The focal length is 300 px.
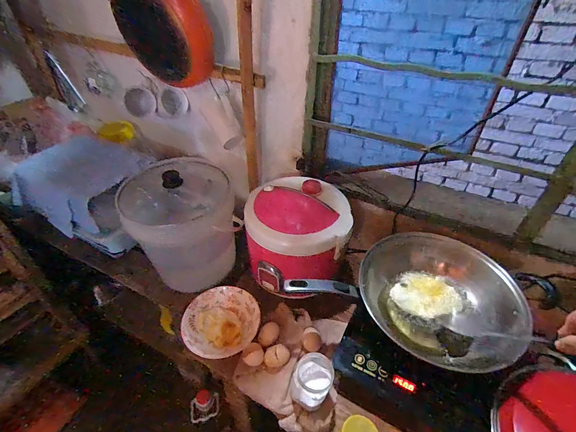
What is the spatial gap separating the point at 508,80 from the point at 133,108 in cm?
159.7

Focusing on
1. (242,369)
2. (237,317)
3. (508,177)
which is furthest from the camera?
(508,177)

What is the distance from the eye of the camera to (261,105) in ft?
2.743

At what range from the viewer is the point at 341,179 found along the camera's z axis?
94.7 centimetres

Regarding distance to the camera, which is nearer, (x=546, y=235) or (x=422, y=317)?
(x=422, y=317)

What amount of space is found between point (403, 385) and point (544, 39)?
5.062 feet

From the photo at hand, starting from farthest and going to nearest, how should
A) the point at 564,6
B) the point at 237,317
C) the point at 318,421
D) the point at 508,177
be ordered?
the point at 508,177 > the point at 564,6 > the point at 237,317 > the point at 318,421

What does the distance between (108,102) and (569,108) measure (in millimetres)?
1952

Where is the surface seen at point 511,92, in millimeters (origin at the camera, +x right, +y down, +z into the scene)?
(1052, -581, 1404)

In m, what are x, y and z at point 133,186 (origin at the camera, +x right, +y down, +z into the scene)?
(-0.380, -0.073, 0.734)

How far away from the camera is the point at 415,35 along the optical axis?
1.475 m

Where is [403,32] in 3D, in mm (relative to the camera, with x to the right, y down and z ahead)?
(575, -915, 1492)

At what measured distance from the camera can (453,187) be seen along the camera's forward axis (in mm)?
1773

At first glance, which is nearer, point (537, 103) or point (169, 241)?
point (169, 241)

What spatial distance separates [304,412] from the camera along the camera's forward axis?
59.0 cm

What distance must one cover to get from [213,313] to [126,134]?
2.662 ft

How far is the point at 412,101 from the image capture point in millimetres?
1624

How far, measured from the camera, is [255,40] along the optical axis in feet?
2.351

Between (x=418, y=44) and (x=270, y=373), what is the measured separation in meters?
1.618

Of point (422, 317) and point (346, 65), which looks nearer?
point (422, 317)

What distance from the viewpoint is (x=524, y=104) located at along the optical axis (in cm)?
144.0

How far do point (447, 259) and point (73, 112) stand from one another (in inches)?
52.35

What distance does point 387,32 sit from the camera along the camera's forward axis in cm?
151.5
